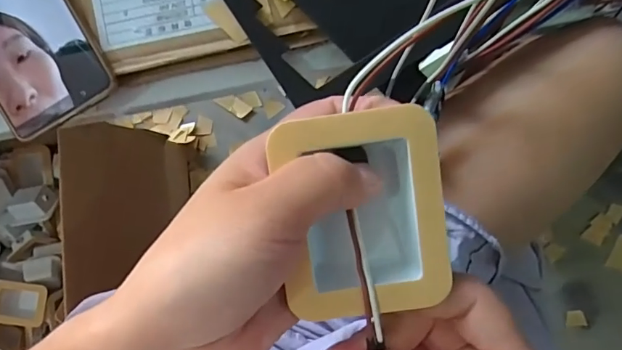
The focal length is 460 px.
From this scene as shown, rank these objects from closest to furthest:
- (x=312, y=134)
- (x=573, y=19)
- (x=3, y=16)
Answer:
(x=312, y=134) → (x=3, y=16) → (x=573, y=19)

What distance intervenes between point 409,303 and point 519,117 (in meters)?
0.18

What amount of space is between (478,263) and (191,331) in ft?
0.71

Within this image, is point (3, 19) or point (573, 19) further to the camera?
point (573, 19)

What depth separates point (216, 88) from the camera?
32.2cm

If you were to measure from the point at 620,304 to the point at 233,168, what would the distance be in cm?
100.3

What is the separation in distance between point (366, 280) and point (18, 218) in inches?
27.93

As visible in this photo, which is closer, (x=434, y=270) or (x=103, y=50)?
(x=434, y=270)

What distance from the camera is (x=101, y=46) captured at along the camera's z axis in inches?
11.84

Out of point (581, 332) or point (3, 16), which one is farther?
point (581, 332)

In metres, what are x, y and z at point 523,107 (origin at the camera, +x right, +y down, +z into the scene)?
(0.134, -0.043, 0.307)

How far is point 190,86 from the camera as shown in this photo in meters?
0.32

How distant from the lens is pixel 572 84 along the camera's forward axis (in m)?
0.31

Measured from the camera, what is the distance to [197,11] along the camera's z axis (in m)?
0.30

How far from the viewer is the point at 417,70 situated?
302 millimetres

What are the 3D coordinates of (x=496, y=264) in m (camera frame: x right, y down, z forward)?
(0.122, 0.060, 0.315)

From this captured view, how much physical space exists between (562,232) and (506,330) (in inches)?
33.26

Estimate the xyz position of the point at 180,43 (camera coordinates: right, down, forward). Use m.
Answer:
(-0.087, -0.087, 0.305)

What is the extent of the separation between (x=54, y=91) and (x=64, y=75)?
1.2cm

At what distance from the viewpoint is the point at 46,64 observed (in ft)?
0.96

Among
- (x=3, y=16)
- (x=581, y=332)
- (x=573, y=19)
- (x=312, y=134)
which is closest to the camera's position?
(x=312, y=134)

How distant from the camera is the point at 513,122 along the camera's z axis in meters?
0.31

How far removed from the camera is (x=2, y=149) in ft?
2.44
